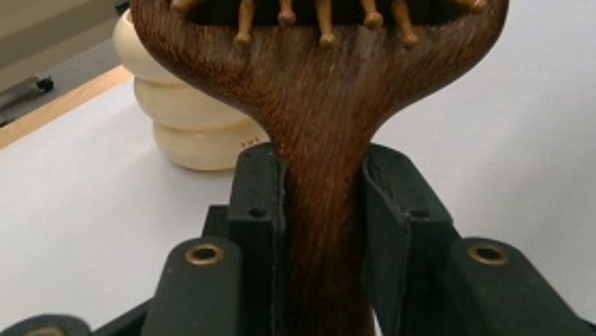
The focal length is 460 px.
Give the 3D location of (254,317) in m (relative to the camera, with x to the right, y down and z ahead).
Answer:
(-0.007, 0.024, 0.073)

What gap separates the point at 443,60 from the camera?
0.085 metres

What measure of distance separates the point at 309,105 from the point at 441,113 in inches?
9.38

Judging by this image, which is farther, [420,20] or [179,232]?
[179,232]

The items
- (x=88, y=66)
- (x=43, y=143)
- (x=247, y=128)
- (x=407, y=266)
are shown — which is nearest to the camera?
(x=407, y=266)

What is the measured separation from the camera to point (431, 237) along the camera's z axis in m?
0.069

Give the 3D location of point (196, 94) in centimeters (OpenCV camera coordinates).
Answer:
(-5.7, -4.1, 25.4)

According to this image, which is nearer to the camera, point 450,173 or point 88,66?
point 450,173

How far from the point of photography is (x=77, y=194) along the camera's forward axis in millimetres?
307

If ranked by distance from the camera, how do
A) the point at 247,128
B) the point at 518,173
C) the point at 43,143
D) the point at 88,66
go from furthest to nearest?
1. the point at 88,66
2. the point at 43,143
3. the point at 247,128
4. the point at 518,173

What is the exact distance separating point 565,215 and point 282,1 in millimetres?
201

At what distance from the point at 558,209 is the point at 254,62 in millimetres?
200

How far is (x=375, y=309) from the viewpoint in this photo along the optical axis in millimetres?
79

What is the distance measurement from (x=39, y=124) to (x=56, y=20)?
1.052 meters

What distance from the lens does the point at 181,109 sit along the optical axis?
0.861 feet

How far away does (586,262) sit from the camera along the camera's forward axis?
20.3 centimetres

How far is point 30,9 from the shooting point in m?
1.245

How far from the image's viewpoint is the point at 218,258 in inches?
2.66

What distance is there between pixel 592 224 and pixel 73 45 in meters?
1.480

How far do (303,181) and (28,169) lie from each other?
333 millimetres

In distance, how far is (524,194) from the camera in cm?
23.8

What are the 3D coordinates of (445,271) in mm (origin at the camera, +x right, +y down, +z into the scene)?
(21, 15, 68)
